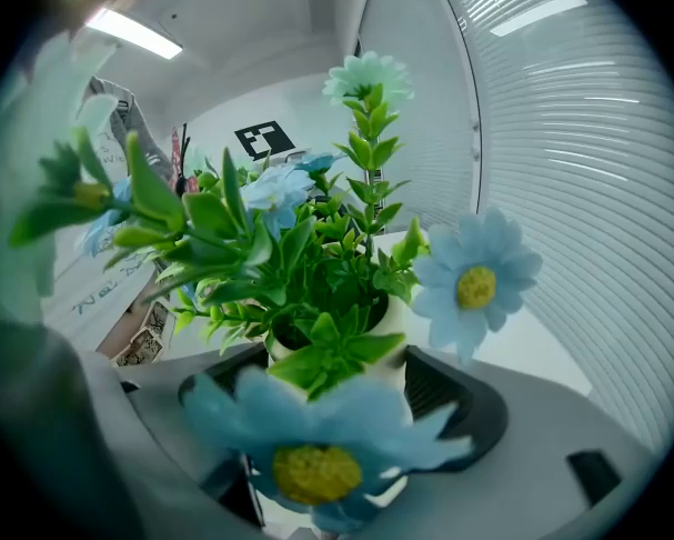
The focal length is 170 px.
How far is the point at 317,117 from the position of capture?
5.829 feet

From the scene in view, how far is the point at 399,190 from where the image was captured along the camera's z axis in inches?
44.13

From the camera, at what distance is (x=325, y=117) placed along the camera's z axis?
1778 mm

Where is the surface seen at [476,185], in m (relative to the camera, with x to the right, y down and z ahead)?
(0.466, -0.280, 0.425)

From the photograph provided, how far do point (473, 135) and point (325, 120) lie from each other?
2215mm

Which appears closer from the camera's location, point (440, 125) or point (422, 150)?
point (440, 125)

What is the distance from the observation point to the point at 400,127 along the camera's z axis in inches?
32.07

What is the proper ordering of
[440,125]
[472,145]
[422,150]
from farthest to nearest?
[422,150] → [440,125] → [472,145]

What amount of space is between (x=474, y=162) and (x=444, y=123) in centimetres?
24.9

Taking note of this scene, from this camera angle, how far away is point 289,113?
1741 mm

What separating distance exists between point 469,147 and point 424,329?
2.057ft

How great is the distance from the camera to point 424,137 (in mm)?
636

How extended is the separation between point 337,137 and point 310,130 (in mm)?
379

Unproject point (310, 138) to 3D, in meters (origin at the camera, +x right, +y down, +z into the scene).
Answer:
(-0.369, -1.806, 1.933)

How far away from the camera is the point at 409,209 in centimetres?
104.0

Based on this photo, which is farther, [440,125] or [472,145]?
[440,125]

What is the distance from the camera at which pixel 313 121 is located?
1.809 meters
